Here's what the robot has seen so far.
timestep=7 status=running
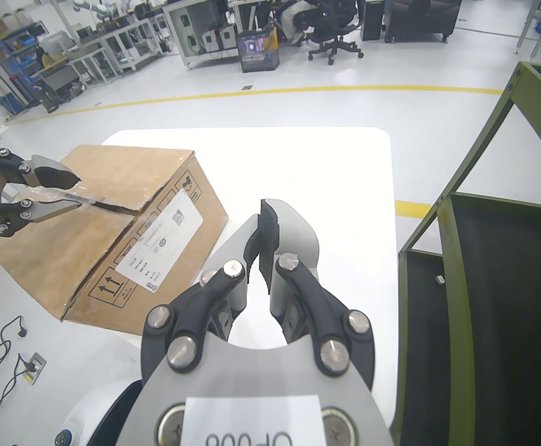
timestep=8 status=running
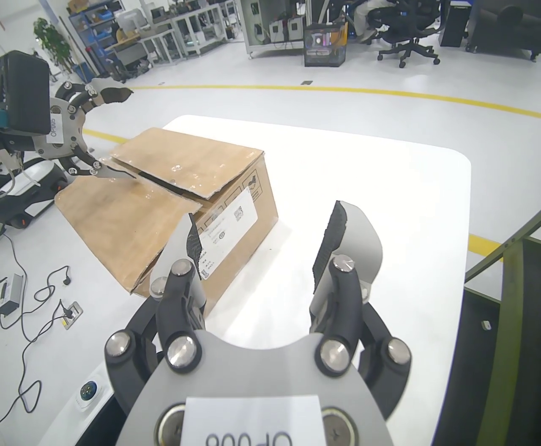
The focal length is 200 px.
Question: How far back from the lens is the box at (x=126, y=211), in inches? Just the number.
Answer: 10.7

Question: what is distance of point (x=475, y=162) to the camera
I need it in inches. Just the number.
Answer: 44.0

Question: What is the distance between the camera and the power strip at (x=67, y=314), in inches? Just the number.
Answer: 41.5

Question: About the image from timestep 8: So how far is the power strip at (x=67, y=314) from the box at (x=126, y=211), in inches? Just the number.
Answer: 50.4

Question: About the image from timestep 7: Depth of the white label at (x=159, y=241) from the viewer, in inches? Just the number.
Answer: 10.7

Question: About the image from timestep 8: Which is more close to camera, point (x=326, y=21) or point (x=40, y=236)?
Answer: point (x=40, y=236)

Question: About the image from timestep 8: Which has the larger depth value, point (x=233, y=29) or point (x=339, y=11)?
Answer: point (x=233, y=29)

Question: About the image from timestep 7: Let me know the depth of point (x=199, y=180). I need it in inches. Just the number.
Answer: 12.4

